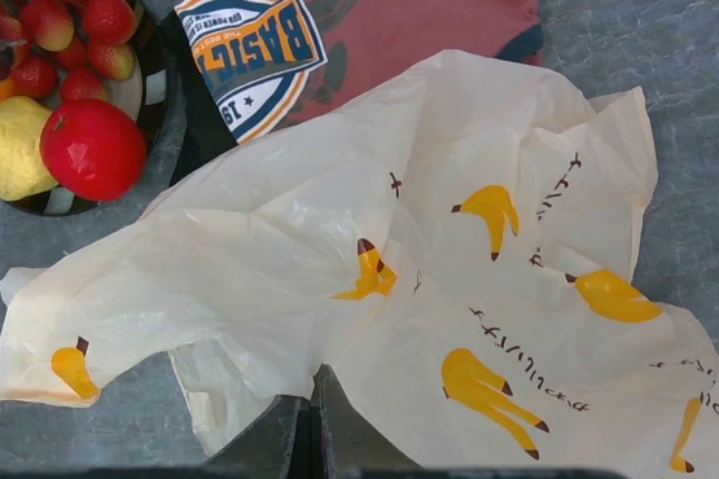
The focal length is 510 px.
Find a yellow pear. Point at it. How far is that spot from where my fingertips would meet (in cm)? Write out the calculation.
Where the fingertips would meet: pixel (312, 375), depth: about 14.9 cm
Yellow pear: pixel (8, 133), depth: about 40.3 cm
Ahead = object depth - fingertip depth = 40.3 - 14.9 = 25.4 cm
Right of the fingertips: about -24.8 cm
Down from the fingertips: about -15.8 cm
Straight-line distance = sqrt(ahead^2 + right^2 + down^2) = sqrt(25.4^2 + (-24.8)^2 + (-15.8)^2) = 38.9 cm
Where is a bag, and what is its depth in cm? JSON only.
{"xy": [460, 254], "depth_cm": 24.0}
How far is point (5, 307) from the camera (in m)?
0.50
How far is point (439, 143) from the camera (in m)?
0.23
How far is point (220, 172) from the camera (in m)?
0.18
